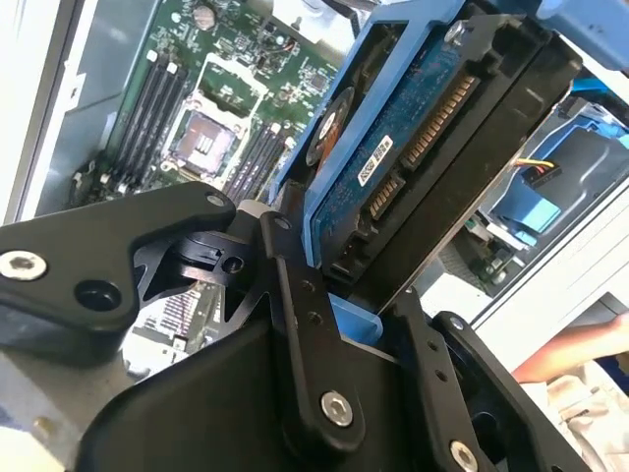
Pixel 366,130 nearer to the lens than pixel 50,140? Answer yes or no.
Yes
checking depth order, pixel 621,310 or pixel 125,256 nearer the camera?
Pixel 125,256
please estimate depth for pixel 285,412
Around 6.7 cm
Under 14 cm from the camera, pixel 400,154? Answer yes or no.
Yes
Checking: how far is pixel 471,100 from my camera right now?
Around 8.9 cm
